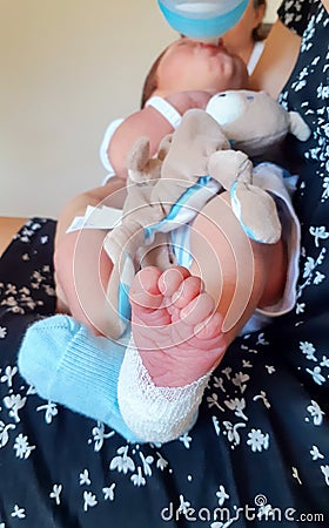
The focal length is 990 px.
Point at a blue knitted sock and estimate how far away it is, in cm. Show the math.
Location: (74, 369)
Endpoints: (29, 326), (136, 439)
Size in the image = sqrt((136 - 29)^2 + (439 - 326)^2) = 156 px
Real size ≈ 7.0 cm
Distance = focal length * real size / size in the image = 990 * 7.0 / 156 = 44.4 cm
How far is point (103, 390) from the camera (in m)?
0.443
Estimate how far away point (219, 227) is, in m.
0.464
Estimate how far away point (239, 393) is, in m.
0.456
